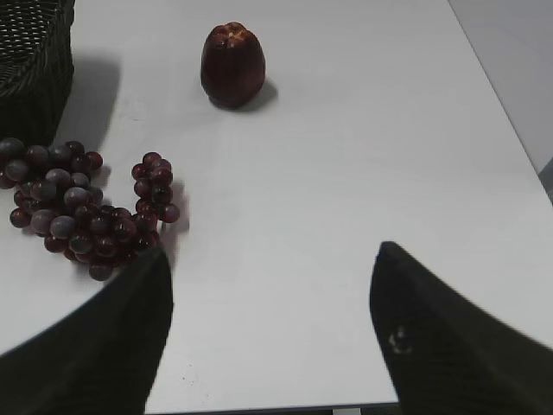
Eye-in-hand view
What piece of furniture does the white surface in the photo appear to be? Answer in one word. Table
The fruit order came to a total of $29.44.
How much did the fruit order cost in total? The fruit order cost $29.44 in total.
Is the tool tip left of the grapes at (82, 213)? no
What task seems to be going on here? The gripper seems to be about to pick up or move fruit, perhaps to or from the basket.
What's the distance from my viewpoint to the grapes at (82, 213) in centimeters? roughly 32.4 cm
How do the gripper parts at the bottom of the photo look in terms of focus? Dark and blurry
